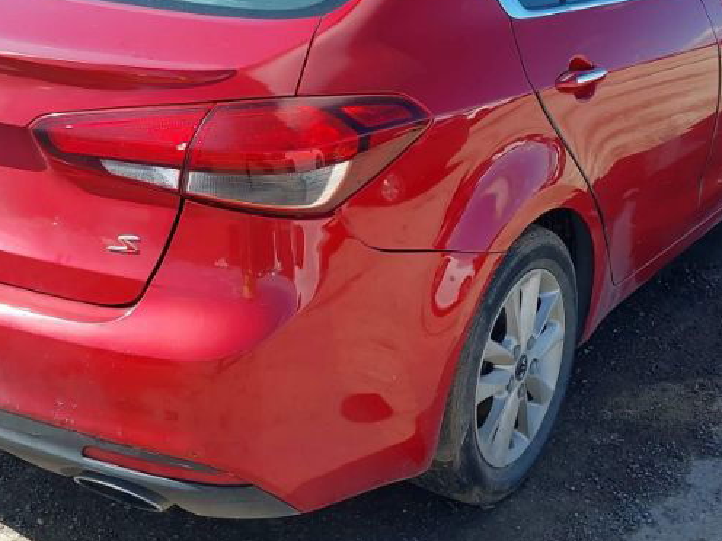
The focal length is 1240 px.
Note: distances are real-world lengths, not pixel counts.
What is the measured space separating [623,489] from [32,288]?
171cm

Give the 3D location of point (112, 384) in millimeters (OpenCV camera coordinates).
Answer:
(-496, 227, 2484)

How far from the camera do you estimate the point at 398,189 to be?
8.42ft

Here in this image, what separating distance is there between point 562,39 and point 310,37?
0.87m

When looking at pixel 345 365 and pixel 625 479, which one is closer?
pixel 345 365

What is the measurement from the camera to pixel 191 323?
7.98 ft

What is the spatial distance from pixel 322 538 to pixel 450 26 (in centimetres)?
131

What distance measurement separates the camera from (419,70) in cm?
264

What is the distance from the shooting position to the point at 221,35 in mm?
2537

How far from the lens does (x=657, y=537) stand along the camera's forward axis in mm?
3223

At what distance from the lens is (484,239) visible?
9.16 ft

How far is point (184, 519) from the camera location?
10.6ft

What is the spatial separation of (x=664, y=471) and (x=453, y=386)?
3.13ft

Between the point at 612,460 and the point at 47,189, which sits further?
the point at 612,460

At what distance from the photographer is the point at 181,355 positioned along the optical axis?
95.5 inches

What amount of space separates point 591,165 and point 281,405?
1206mm

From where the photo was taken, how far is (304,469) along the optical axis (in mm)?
2588

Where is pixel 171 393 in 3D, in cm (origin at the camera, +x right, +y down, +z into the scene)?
(-37, 24, 245)

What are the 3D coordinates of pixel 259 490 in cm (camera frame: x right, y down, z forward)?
(-21, 44, 256)

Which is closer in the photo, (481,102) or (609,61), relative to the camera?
(481,102)

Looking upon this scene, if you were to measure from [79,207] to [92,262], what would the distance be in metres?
0.12
